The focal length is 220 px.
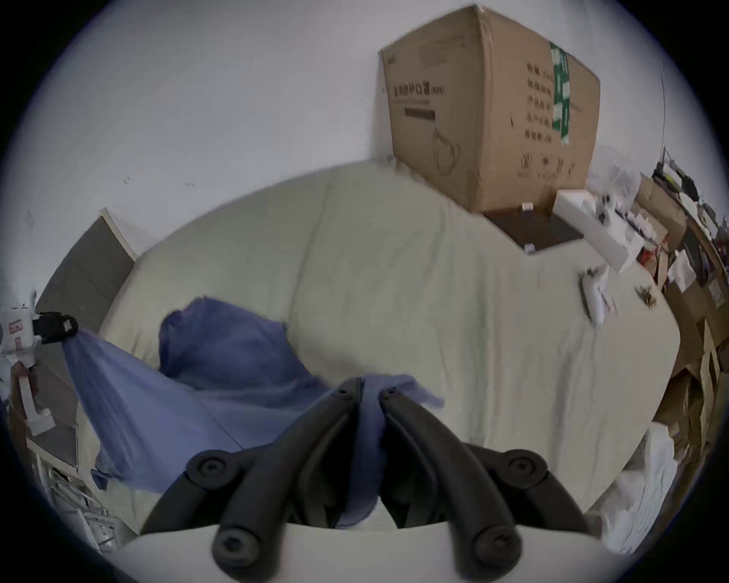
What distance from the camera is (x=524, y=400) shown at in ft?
0.631

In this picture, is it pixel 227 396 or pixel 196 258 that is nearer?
pixel 227 396

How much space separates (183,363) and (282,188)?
70.6cm

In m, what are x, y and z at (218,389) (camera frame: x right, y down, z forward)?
(-0.209, 0.140, 0.241)

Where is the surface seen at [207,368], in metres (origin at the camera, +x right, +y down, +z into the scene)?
(-0.256, 0.124, 0.276)

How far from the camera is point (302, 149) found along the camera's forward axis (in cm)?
74.8

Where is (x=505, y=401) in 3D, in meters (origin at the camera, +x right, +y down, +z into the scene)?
(0.167, 0.130, 0.199)

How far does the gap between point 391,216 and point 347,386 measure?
44.3 cm

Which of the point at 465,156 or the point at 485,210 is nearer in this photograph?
the point at 465,156

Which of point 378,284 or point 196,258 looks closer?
point 378,284

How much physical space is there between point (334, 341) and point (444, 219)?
356 mm

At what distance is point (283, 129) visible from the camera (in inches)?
26.12

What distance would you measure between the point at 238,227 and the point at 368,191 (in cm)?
41.9

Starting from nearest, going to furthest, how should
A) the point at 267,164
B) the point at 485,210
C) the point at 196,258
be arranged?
the point at 485,210
the point at 196,258
the point at 267,164

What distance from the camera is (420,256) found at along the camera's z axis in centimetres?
37.4

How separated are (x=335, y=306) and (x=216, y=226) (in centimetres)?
64.1

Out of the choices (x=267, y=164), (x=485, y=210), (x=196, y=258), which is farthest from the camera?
(x=267, y=164)

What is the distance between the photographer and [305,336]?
0.301 metres

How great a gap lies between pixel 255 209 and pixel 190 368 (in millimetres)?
560

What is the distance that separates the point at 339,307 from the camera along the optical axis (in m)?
0.327

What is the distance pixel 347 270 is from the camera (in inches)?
14.81

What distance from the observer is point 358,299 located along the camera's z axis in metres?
0.331

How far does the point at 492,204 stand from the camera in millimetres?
444
